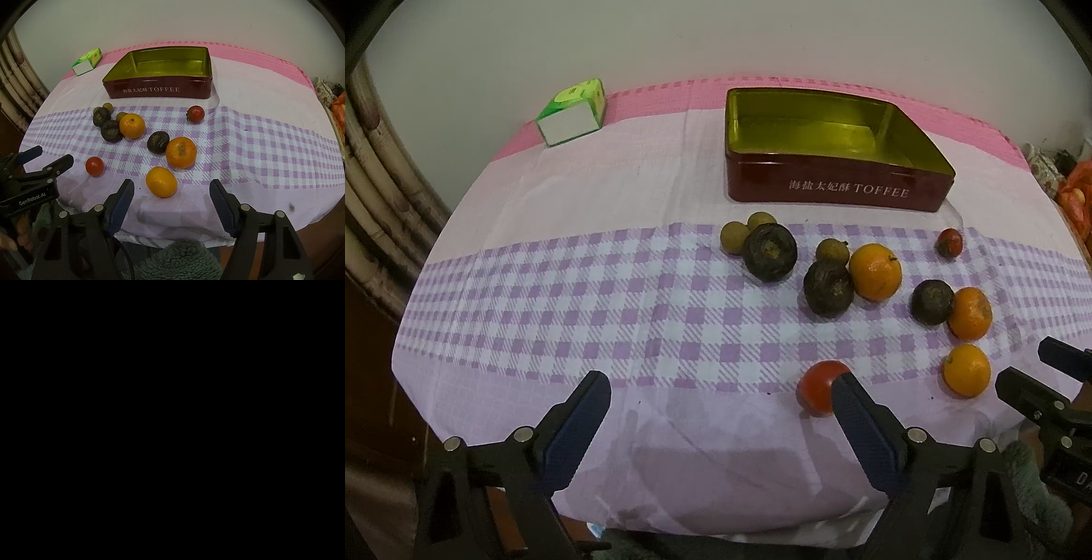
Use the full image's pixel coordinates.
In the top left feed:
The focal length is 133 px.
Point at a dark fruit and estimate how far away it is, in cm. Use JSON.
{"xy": [157, 142], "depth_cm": 18.4}
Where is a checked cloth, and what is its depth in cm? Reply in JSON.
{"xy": [258, 140], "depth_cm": 19.3}
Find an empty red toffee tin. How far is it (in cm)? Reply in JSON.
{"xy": [159, 90], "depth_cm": 24.6}
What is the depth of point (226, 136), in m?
0.188
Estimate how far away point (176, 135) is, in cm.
21.3
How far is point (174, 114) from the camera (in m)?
0.233
